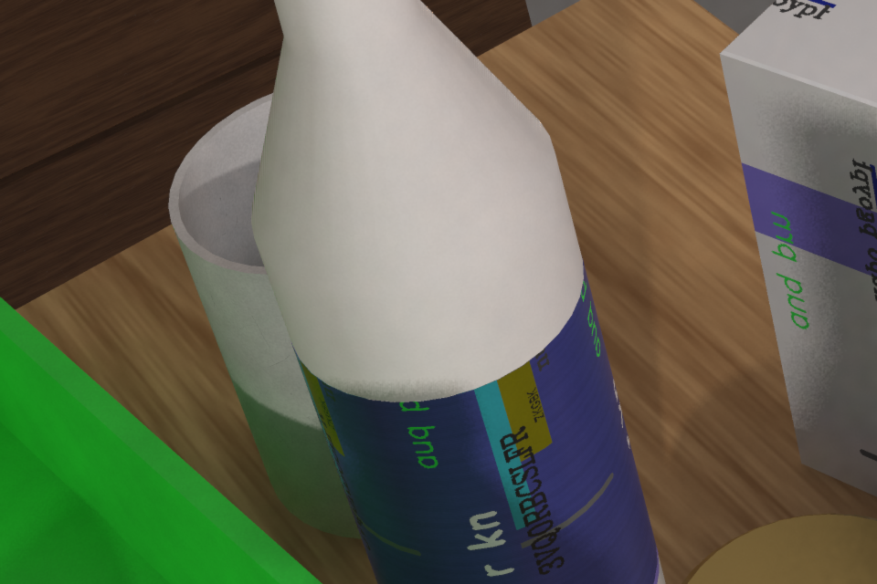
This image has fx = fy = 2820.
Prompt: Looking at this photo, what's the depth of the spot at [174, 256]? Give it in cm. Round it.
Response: 98

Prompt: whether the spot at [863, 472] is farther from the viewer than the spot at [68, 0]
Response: No

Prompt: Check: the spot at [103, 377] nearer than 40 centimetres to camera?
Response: No

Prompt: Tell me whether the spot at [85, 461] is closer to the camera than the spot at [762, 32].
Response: No

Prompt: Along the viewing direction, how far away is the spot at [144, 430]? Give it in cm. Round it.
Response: 81

